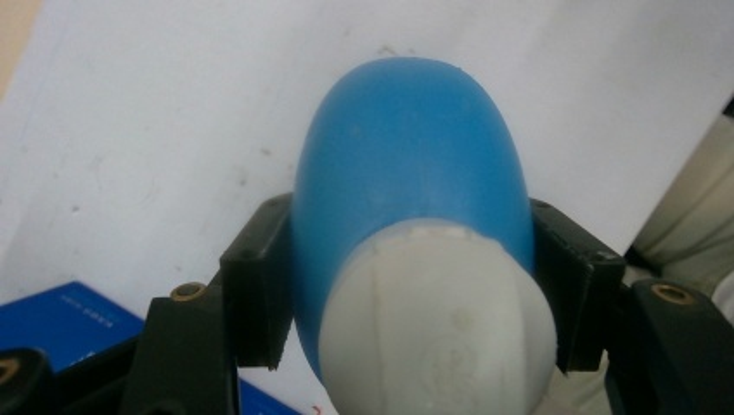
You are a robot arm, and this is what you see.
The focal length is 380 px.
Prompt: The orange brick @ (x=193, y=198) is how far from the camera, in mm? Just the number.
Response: No orange brick in view

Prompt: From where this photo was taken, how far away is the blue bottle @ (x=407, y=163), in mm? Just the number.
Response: 80

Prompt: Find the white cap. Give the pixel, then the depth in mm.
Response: (x=438, y=325), 55 mm

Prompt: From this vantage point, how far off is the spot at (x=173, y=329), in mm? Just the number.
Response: 62

